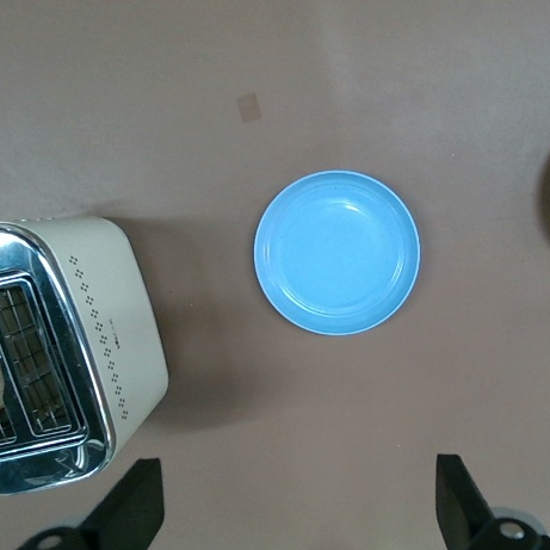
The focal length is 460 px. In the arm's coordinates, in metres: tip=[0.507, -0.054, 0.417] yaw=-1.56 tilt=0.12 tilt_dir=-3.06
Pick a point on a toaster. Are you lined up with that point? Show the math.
Toaster: pixel (50, 286)
Going straight down, the gripper lands at: (320, 271)
Gap right in the picture ~ -0.230 m
Gap up in the picture ~ 0.021 m, after correcting for the viewing angle (in raw pixels, the point is below the landing spot)
Picture right, in the arm's axes = (cos(yaw), sin(yaw)) = (cos(-1.56), sin(-1.56)) = (0.011, -1.000)
Picture up, in the arm's axes = (-sin(yaw), cos(yaw)) = (1.000, 0.011)
Move = gap right * picture right + gap up * picture up = -0.230 * (0.011, -1.000) + 0.021 * (1.000, 0.011) = (0.018, 0.230) m
New position = tip + move = (0.507, -0.054) + (0.018, 0.230) = (0.525, 0.176) m
Length of the move = sqrt(0.018**2 + 0.230**2) = 0.231 m
Lined up (within 0.02 m)? 0.231 >= 0.02, so no
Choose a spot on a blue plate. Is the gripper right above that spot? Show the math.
Blue plate: pixel (337, 247)
Going straight down, the gripper lands at: (320, 271)
Gap right in the picture ~ 0.020 m
Gap up in the picture ~ 0.030 m
Picture right, in the arm's axes = (cos(yaw), sin(yaw)) = (cos(-1.56), sin(-1.56)) = (0.011, -1.000)
Picture up, in the arm's axes = (-sin(yaw), cos(yaw)) = (1.000, 0.011)
Move = gap right * picture right + gap up * picture up = 0.020 * (0.011, -1.000) + 0.030 * (1.000, 0.011) = (0.030, -0.020) m
New position = tip + move = (0.507, -0.054) + (0.030, -0.020) = (0.537, -0.074) m
Length of the move = sqrt(0.030**2 + (-0.020)**2) = 0.036 m
Lined up (within 0.02 m)? 0.036 >= 0.02, so no
